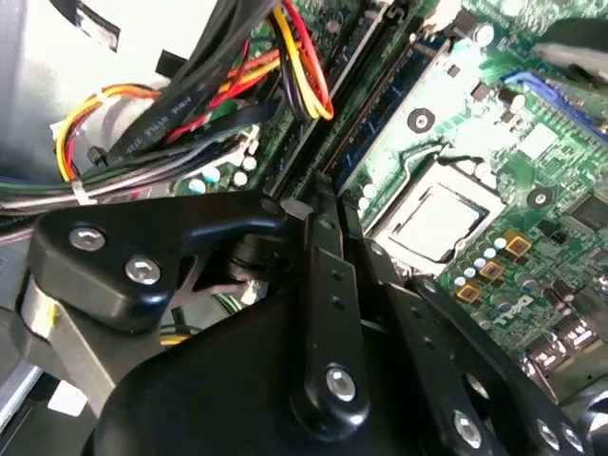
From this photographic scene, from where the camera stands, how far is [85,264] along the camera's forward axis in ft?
0.22

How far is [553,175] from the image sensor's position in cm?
17.6

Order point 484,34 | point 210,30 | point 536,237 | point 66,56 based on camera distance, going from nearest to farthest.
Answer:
1. point 210,30
2. point 484,34
3. point 66,56
4. point 536,237

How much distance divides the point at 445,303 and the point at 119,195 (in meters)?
0.10

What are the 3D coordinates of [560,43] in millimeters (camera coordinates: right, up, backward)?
(78, 55, -112)

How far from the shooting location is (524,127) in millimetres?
164

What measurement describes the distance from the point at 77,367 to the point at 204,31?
0.08m

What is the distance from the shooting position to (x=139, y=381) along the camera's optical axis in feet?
0.19

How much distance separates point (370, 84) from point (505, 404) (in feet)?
0.39

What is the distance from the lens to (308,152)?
16.6cm

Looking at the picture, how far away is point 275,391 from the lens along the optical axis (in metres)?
0.07

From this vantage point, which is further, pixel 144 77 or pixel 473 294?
pixel 473 294

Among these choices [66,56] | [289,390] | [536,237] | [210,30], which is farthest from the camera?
[536,237]

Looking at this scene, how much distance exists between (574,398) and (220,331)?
0.20 meters

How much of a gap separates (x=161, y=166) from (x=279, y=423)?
8.4 centimetres

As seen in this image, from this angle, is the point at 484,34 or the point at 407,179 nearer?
the point at 484,34

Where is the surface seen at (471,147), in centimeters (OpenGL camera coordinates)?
(7.6, 3.5, -16.9)

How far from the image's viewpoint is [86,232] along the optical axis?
72 mm

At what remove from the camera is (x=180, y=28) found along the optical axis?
10.5cm

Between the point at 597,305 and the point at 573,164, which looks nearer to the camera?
the point at 573,164

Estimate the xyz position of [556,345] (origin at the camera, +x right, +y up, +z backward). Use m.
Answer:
(0.158, -0.075, -0.233)

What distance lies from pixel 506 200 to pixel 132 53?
17.1 centimetres

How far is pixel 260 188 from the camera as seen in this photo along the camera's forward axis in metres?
0.17
